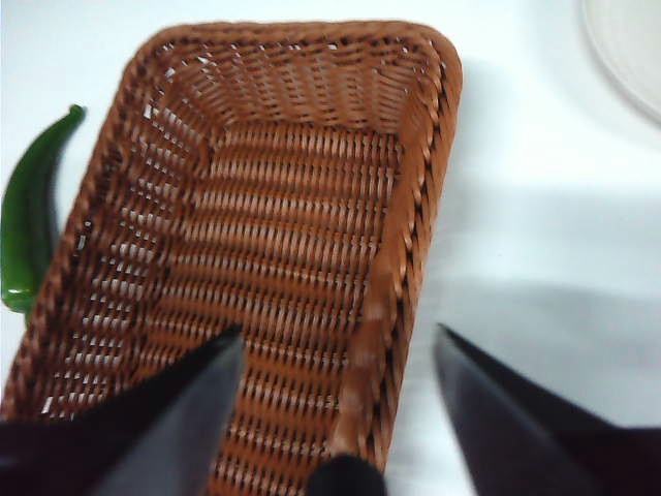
In camera coordinates, the dark reddish-brown wicker basket at (301, 228) has a depth of 271 mm.
The depth at the green cucumber at (26, 228) is 304 mm.
Along the camera's viewing axis, the spot at pixel (627, 160) is 246 mm out.
Comparing the spot at pixel (589, 302) and the spot at pixel (370, 481), the more distant object is the spot at pixel (589, 302).
The vector from the spot at pixel (589, 302) to the dark reddish-brown wicker basket at (301, 228) has a length of 156 mm.
